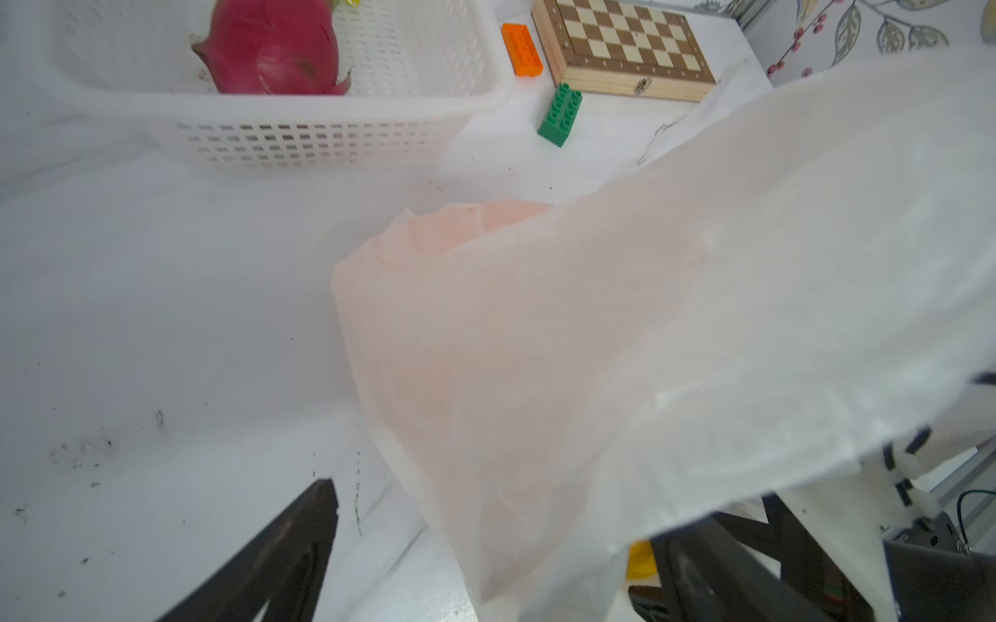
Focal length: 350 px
how much do we translate the arm in the plane at right angles to the fingers to target the white basket located at (323, 135)
In inches, please. Roughly is fine. The offset is 4 inches left and 3 inches up.
Move the jaws to point at the magenta dragon fruit located at (270, 47): how far each way (inches)? Roughly is fine. 6 inches left and 5 inches up, then it's aligned.
I'd like the distance from the camera to the white basket located at (323, 135). In inches, please. Roughly is fine. 9 inches.
How deep is the magenta dragon fruit located at (270, 47) relative to the fingertips, in the gripper's pointing direction (inches)? Roughly is fine. 9 inches ahead.
